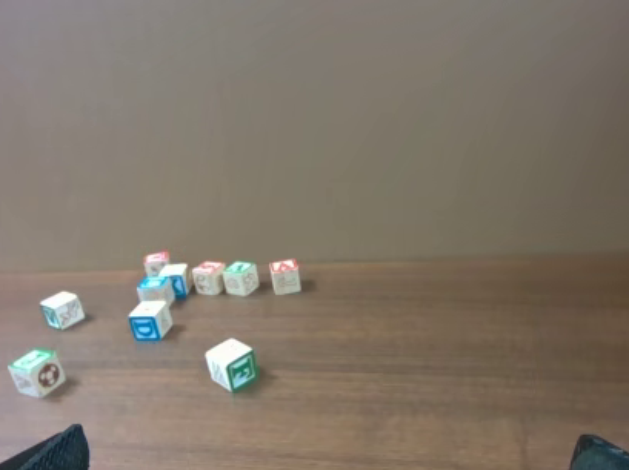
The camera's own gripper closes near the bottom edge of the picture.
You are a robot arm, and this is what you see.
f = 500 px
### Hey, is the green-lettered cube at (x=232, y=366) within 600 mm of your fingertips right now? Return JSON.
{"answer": true}

